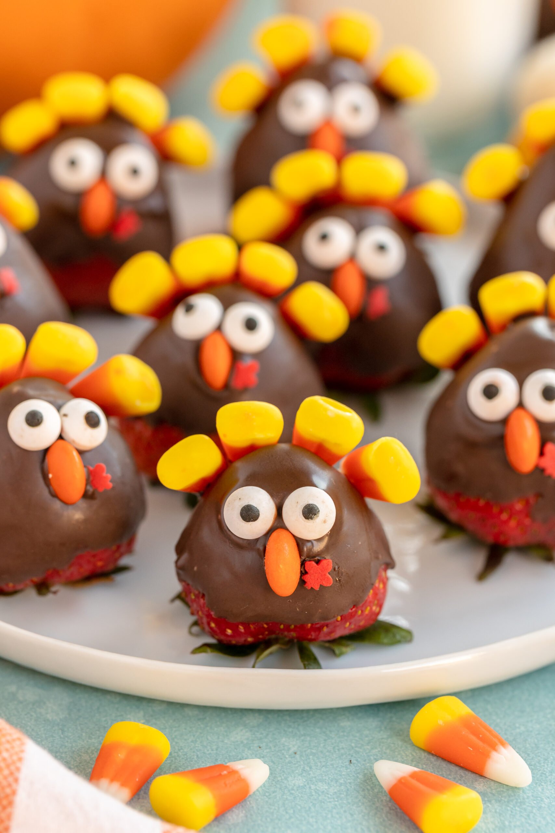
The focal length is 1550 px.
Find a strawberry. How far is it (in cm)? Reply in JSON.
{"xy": [288, 631], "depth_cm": 28.5}
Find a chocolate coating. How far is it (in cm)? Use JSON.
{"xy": [245, 558], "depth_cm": 27.8}
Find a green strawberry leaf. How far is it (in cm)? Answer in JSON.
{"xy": [226, 649], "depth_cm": 29.1}
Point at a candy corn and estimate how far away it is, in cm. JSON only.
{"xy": [467, 741], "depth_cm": 27.6}
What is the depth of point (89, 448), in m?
0.295
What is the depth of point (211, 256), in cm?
33.2
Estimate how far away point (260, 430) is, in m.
0.284
